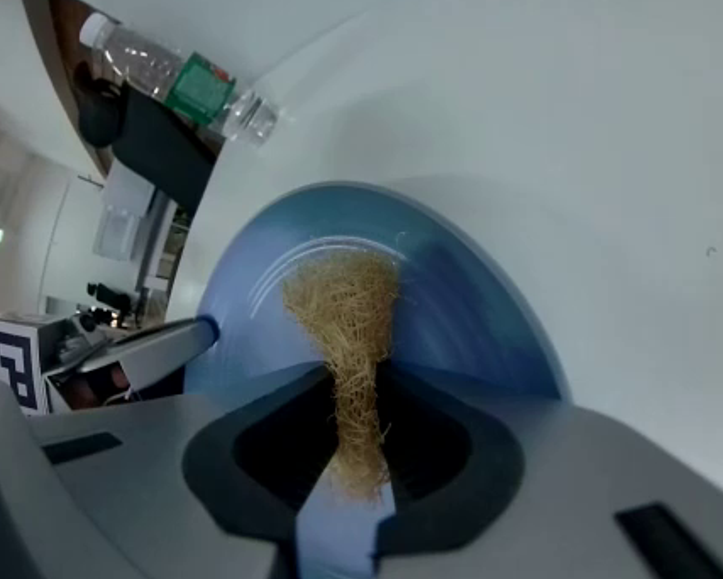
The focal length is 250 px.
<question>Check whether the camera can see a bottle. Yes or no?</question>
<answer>yes</answer>
